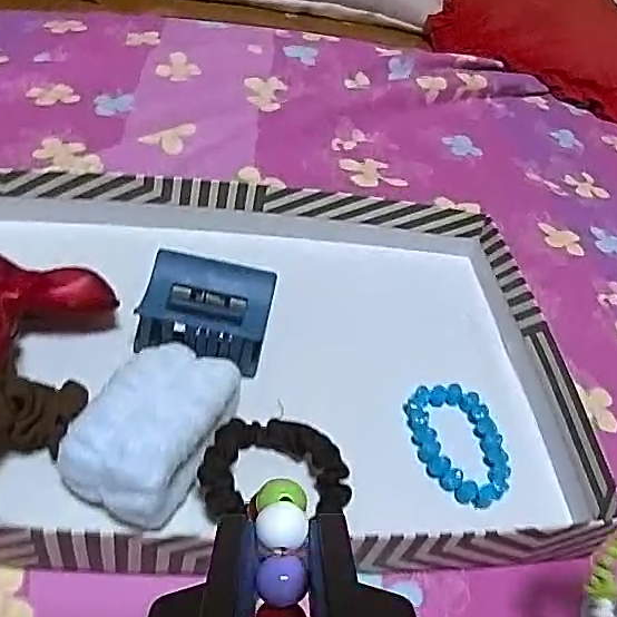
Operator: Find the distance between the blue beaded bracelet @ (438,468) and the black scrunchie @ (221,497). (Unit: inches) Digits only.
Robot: 4.3
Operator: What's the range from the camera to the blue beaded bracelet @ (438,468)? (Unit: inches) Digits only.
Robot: 12.5
